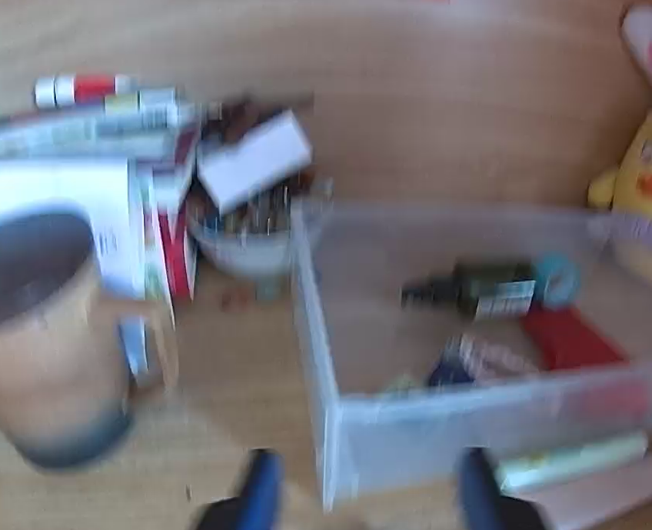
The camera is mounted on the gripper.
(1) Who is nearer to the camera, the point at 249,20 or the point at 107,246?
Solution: The point at 107,246.
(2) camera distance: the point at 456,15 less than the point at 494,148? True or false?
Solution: True.
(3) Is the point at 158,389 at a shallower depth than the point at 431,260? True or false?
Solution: True.
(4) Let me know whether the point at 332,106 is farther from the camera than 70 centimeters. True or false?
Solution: False.
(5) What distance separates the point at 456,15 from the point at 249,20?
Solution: 16.3 centimeters.
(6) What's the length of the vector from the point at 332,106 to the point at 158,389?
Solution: 26.1 centimeters.
